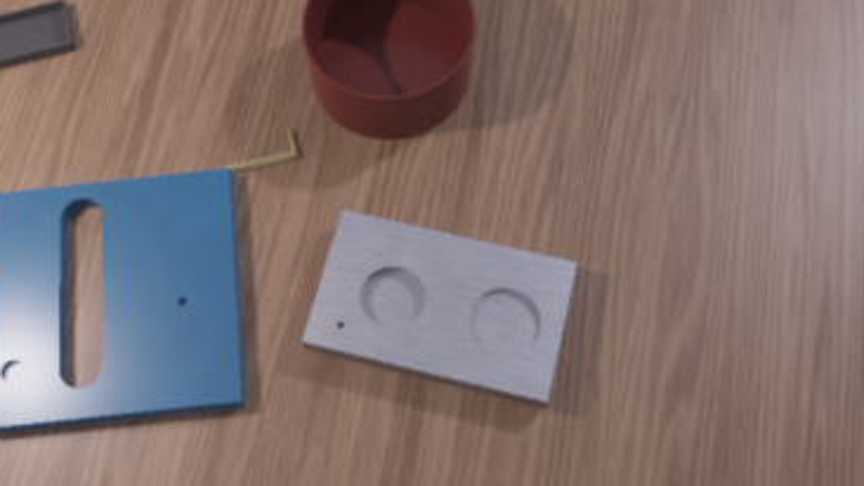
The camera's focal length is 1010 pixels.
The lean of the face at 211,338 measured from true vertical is 90 degrees.
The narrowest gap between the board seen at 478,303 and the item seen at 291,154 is 5.7 cm.
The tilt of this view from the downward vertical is 23 degrees.
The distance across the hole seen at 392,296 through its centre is 4.2 cm.
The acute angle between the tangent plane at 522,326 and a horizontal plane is 1 degree.
